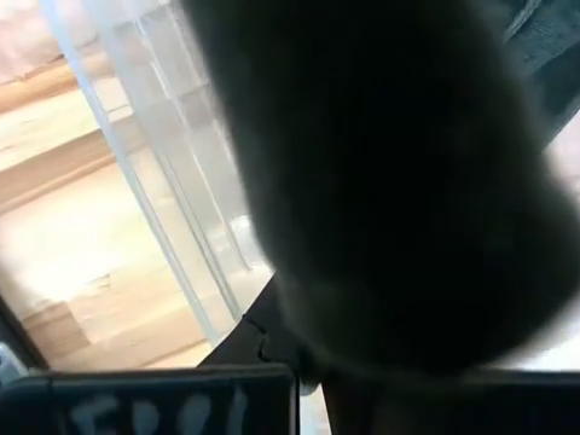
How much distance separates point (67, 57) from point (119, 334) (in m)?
0.20

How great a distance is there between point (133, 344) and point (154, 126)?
0.550 feet

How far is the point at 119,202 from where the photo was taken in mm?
274

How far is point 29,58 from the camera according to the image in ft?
0.80

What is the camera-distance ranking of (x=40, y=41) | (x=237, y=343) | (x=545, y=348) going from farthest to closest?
(x=545, y=348) → (x=40, y=41) → (x=237, y=343)

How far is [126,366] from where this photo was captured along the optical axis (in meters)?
0.30

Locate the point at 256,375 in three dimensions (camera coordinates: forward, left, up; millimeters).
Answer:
(36, 3, -15)

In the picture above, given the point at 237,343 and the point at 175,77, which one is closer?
the point at 237,343

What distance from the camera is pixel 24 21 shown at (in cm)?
24.0

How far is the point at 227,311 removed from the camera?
12.06 inches

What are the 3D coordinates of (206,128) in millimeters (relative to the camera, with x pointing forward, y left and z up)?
(274, 59, 63)

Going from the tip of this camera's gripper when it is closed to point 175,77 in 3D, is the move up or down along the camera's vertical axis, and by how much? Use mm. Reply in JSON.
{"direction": "up", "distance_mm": 115}

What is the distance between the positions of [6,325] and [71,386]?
0.30 metres

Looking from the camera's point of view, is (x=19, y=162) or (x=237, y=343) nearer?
(x=237, y=343)

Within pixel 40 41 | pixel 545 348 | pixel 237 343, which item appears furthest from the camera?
pixel 545 348

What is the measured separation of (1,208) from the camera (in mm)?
260

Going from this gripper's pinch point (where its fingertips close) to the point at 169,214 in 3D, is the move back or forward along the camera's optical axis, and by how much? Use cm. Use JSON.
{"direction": "forward", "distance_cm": 17.2}

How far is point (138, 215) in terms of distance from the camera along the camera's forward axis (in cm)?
27.8

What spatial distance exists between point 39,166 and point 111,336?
136mm

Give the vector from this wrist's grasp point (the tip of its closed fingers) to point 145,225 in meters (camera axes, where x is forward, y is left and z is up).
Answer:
(0.171, 0.111, 0.015)

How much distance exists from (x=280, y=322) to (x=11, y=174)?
10.46 inches

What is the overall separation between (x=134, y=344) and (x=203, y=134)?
0.17m

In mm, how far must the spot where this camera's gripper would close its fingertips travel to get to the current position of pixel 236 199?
188

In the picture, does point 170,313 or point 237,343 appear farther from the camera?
point 170,313

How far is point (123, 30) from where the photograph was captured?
0.25 m

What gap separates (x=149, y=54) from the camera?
0.845ft

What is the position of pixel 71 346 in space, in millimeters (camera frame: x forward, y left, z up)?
(289, 167, -98)
